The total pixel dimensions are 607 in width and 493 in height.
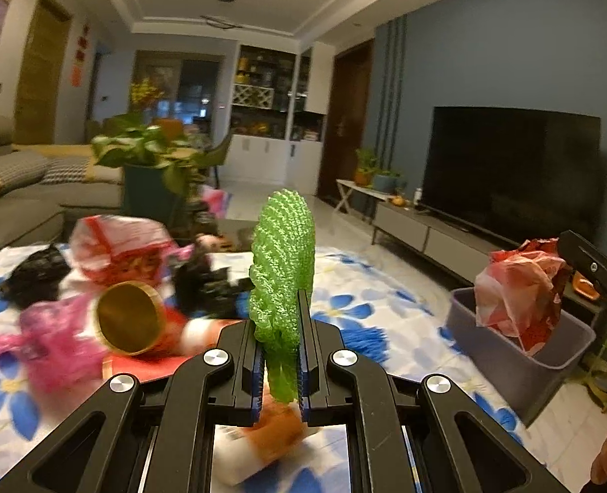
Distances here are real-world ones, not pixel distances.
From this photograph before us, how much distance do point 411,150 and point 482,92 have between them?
3.204ft

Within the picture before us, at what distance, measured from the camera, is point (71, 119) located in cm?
275.6

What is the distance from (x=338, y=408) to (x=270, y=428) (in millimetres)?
142

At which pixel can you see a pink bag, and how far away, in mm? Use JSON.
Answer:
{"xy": [49, 346], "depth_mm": 167}

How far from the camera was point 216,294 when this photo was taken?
368mm

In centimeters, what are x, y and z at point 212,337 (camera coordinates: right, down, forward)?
(-8.0, 8.2, 25.5)

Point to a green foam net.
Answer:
[284, 266]

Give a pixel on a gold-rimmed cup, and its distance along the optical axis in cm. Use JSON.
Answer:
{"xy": [129, 316], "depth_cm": 24.4}

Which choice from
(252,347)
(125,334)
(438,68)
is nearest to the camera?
(252,347)

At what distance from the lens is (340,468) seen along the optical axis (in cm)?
19.7

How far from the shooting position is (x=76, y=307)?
0.725ft

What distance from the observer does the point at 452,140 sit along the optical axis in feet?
6.496

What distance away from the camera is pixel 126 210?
623 millimetres

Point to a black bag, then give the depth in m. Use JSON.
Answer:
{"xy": [34, 276], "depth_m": 0.230}

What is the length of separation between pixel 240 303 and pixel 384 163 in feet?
10.049

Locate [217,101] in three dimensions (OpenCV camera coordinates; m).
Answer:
(-1.392, -2.375, 4.467)

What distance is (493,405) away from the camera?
0.261 m

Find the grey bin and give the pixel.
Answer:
(518, 351)

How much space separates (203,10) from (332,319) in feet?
15.363

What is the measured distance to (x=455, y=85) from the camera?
2.039 metres

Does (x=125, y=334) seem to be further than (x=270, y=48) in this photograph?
No

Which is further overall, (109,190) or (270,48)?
(270,48)
